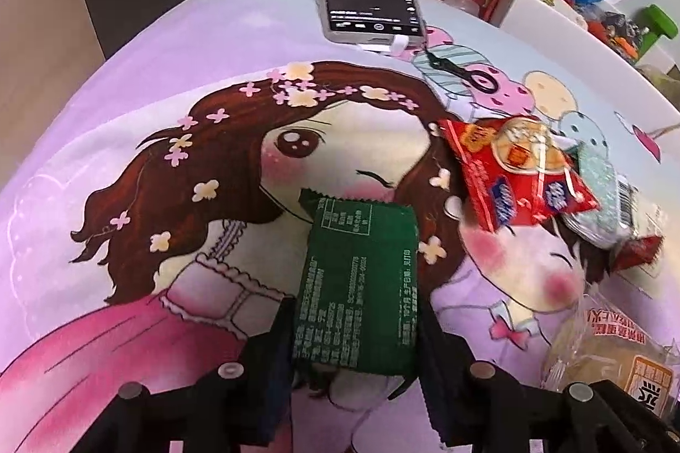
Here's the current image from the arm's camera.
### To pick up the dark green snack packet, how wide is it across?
1.5 inches

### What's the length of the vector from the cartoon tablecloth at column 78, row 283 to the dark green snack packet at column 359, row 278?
5.2 inches

